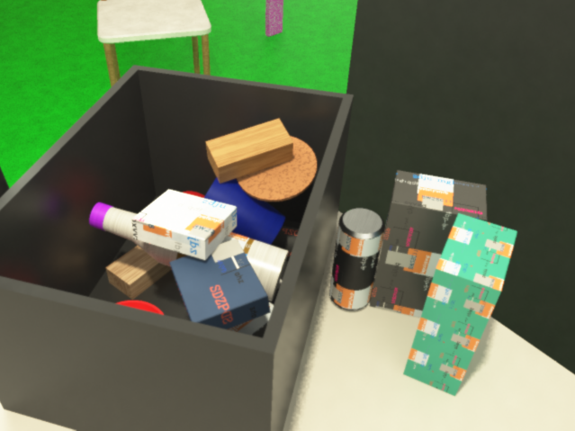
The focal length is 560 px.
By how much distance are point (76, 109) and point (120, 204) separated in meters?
1.996

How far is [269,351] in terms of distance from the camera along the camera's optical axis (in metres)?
0.404

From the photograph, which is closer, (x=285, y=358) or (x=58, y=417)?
(x=285, y=358)

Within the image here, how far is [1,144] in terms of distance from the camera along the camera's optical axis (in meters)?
2.300

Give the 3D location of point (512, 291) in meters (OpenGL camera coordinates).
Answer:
(0.445, -0.150, -1.133)

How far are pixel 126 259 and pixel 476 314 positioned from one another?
0.436 metres

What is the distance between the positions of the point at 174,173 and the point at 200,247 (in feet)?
1.018

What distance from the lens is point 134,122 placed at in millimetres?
753

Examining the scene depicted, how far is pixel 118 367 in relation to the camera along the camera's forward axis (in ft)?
1.542

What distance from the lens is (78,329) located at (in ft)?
1.466

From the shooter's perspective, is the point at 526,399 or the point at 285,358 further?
the point at 526,399

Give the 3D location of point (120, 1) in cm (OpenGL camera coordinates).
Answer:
(-71.8, 91.9, -234.1)

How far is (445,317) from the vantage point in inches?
22.36

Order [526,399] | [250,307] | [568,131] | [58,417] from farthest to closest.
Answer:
[568,131] > [526,399] > [58,417] > [250,307]

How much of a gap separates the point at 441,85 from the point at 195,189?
0.514 meters

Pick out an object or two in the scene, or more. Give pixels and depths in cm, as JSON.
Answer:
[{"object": "block", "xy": [249, 150], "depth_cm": 65.3}, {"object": "can", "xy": [355, 258], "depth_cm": 65.4}, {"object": "box", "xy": [220, 287], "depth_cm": 53.9}]

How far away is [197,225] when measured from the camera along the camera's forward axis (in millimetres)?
567

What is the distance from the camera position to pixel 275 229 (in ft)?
2.239
